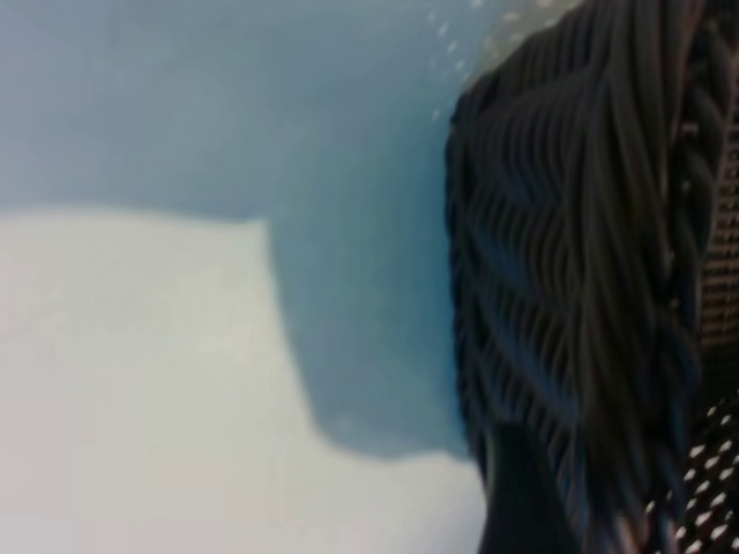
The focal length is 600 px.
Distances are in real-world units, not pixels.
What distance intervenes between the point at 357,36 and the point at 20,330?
0.100m

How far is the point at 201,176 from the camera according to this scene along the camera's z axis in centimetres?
13.7

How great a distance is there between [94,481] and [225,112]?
3.86 inches

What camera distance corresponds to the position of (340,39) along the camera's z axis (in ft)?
0.456

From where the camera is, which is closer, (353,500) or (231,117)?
(231,117)

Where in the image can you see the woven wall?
(577, 289)

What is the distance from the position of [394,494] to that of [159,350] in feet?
0.312

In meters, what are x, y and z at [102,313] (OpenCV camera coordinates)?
(-0.063, 0.012, 0.139)

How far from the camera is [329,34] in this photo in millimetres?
138

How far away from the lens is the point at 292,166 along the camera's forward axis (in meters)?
0.145

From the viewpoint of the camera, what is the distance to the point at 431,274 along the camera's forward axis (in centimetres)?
17.4

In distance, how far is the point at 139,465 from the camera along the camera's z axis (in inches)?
6.13

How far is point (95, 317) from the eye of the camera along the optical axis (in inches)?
5.45

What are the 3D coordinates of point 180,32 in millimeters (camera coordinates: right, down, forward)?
(-40, -48, 125)

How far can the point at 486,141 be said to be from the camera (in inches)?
5.51

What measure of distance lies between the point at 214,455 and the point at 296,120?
9.2cm

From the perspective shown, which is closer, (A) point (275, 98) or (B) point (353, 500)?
(A) point (275, 98)
